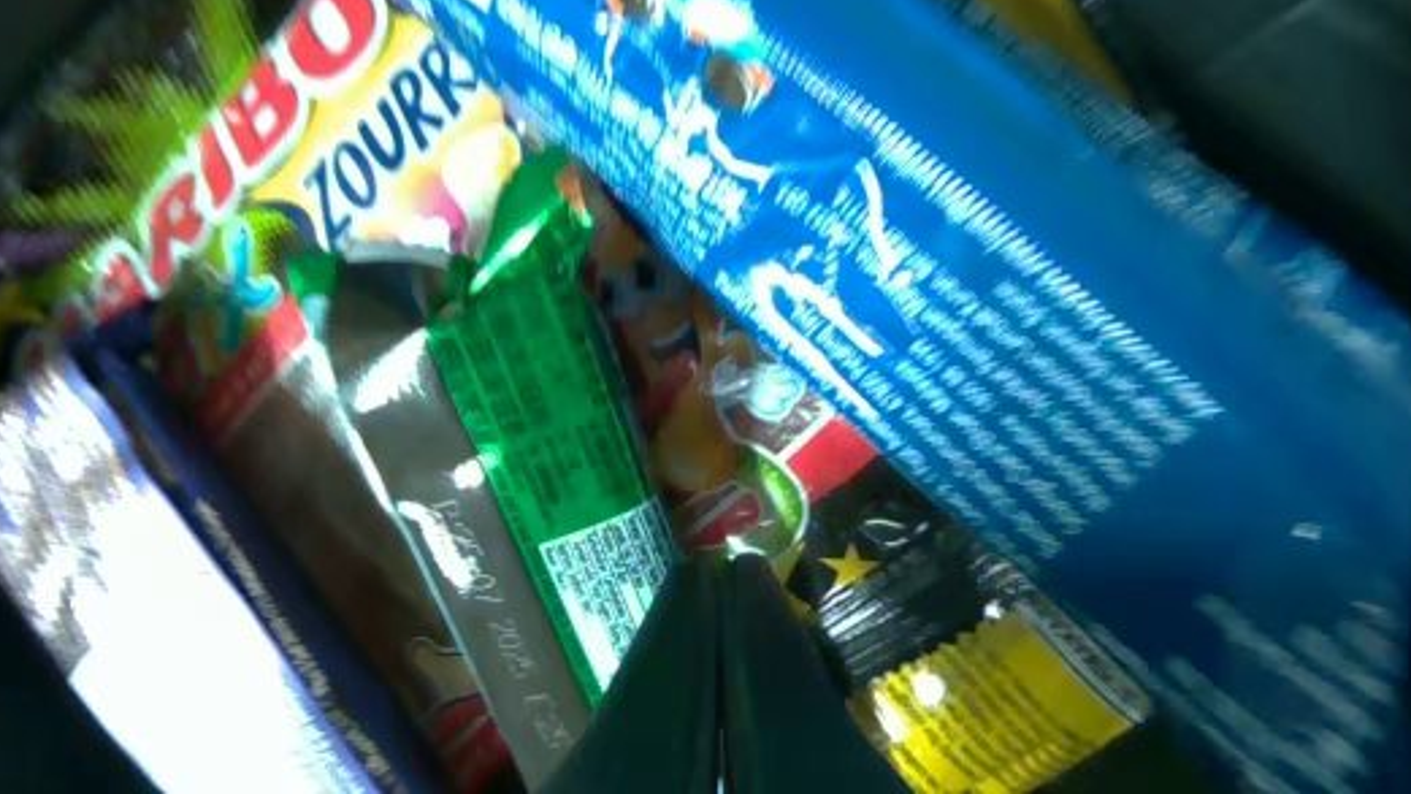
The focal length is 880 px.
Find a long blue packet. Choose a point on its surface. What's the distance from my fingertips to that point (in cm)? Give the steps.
Where the fingertips would meet: pixel (705, 625), depth ≈ 9.5 cm
Long blue packet: pixel (862, 166), depth ≈ 8.1 cm
Ahead = object depth - fingertip depth = 8.1 - 9.5 = -1.4 cm
Right of the fingertips ≈ 1.4 cm
Down from the fingertips ≈ -4.7 cm
Distance = √(ahead² + right² + down²) = √((-1.4)² + 1.4² + (-4.7)²) = 5.1 cm
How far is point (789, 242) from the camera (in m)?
0.087
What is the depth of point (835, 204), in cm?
8.3
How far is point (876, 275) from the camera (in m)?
0.084
